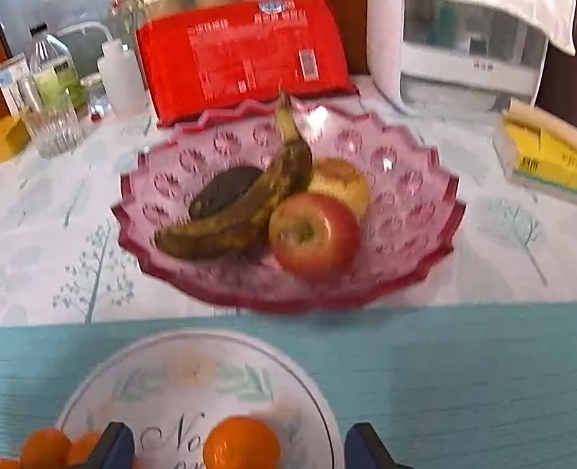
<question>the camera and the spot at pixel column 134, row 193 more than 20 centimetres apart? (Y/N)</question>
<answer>Y</answer>
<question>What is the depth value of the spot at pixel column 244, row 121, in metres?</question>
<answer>0.400 metres</answer>
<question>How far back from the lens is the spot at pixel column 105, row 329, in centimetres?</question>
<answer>27.9 centimetres</answer>
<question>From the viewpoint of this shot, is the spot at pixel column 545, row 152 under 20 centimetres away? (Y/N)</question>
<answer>N</answer>
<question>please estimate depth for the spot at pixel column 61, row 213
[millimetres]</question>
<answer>396 millimetres</answer>
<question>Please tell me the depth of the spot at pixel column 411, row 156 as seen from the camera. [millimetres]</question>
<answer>348 millimetres</answer>
